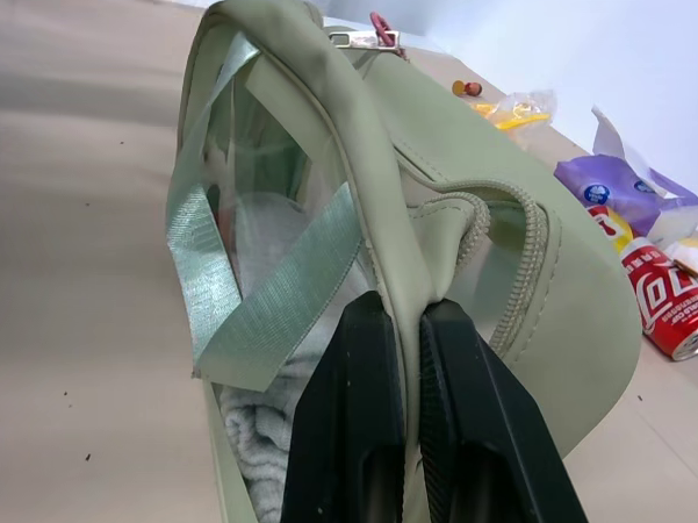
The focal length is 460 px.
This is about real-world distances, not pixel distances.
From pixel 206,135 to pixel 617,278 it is 16.4 cm.
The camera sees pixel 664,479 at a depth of 27.5 cm.
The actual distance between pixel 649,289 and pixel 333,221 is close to 36.1 cm.
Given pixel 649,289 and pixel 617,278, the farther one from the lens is pixel 649,289.
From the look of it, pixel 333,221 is 10.8 cm from the camera.
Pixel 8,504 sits 17.8 cm from the camera.
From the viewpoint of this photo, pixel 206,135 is 19.7 cm away.
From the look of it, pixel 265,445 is 17.8 cm from the camera.
